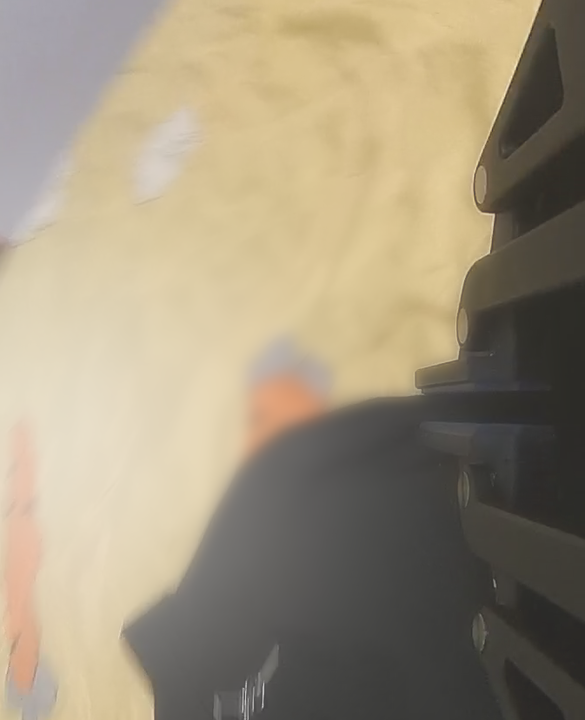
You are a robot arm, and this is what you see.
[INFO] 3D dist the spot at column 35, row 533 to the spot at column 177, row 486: 15.2 centimetres
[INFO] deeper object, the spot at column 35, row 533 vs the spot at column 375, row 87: the spot at column 35, row 533
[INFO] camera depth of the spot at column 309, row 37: 27.6 centimetres
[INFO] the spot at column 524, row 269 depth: 7.8 centimetres
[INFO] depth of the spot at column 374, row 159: 22.7 centimetres
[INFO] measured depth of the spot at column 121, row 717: 25.9 centimetres
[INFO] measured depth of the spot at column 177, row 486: 26.8 centimetres
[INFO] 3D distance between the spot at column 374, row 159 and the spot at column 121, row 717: 26.1 centimetres
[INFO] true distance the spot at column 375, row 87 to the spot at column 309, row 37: 6.5 centimetres
